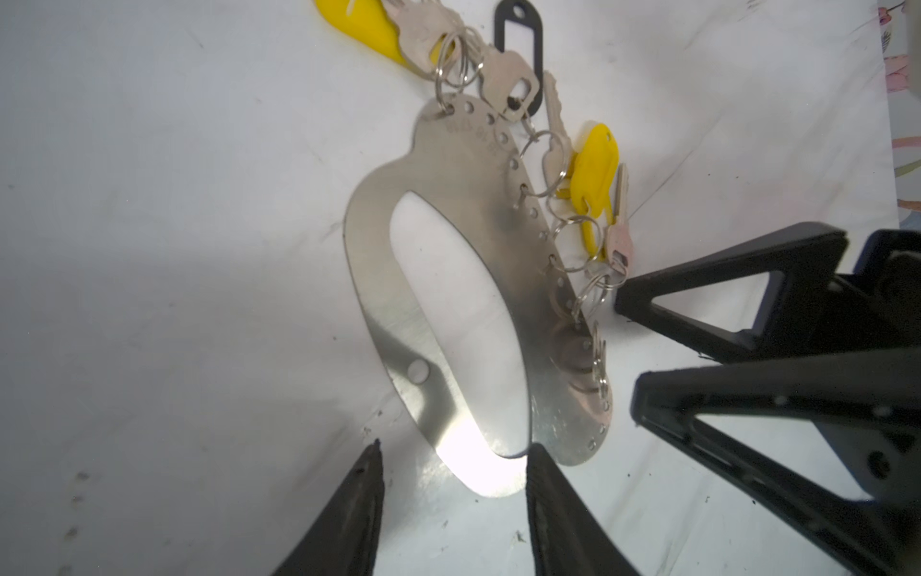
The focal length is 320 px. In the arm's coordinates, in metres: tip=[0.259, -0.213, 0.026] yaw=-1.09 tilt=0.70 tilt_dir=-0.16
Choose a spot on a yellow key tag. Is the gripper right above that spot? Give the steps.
Yellow key tag: pixel (596, 162)
Spot straight below the gripper: (427, 442)
Gap right in the image ≈ 0.082 m
Gap up in the image ≈ 0.106 m
Image right, in the arm's axes = (cos(yaw), sin(yaw)) = (cos(-1.09), sin(-1.09)) = (0.462, -0.887)
Image up, in the arm's axes = (-sin(yaw), cos(yaw)) = (0.887, 0.462)
Move = gap right × image right + gap up × image up = 0.082 × (0.462, -0.887) + 0.106 × (0.887, 0.462) = (0.132, -0.024) m
Target = tip + move = (0.259, -0.213) + (0.132, -0.024) = (0.391, -0.237) m
Length of the move = √(0.132² + (-0.024)²) = 0.134 m
Lined up (within 0.02 m)? 0.134 ≥ 0.02, so no
